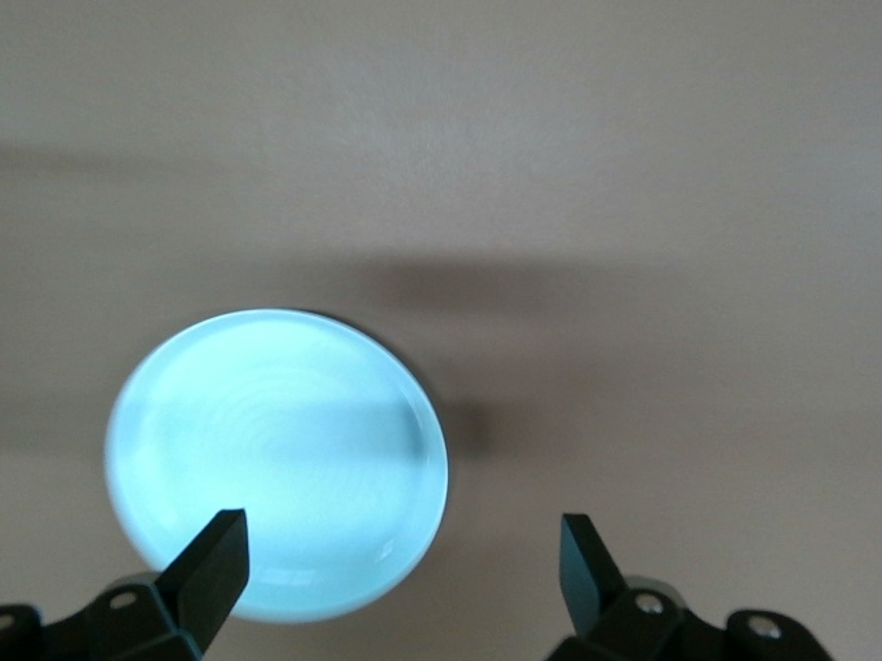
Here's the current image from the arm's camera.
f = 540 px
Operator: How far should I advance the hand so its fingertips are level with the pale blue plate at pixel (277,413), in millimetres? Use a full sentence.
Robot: The approach-axis offset between the TCP and the pale blue plate at pixel (277,413) is 139mm.
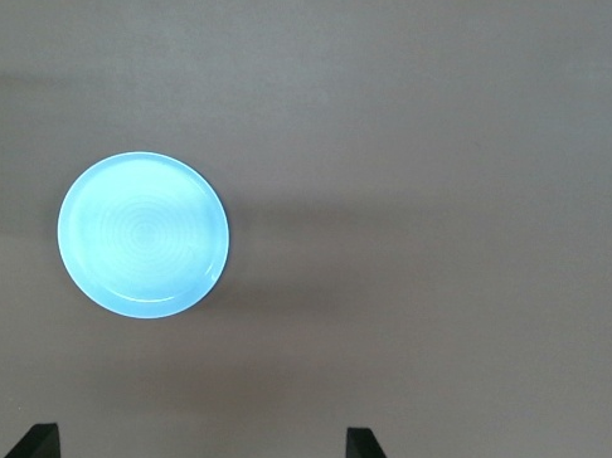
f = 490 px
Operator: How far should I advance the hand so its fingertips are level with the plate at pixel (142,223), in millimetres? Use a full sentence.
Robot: The approach-axis offset between the TCP and the plate at pixel (142,223) is 384mm.
